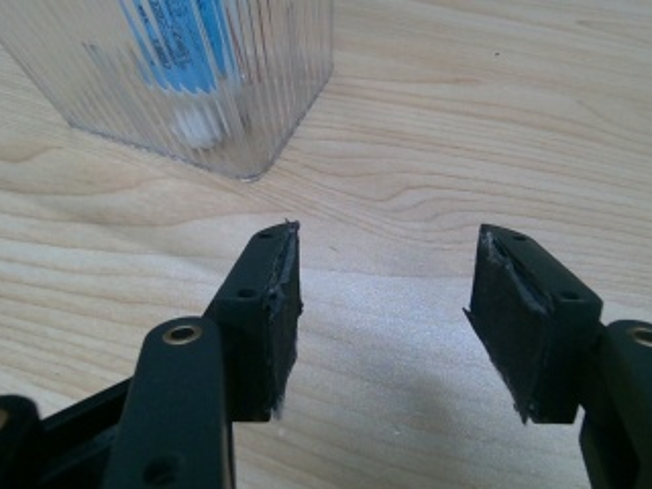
Give a pixel on any container, and its distance along the optical axis in centimeters. Answer: (255, 92), 15 cm
Need depth of point (64, 298) from the camera. A rough figure will do. Answer: 16 cm.
So which is further, point (369, 375) or point (111, 168)? Answer: Point (111, 168).
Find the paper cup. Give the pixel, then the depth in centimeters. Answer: No paper cup visible.
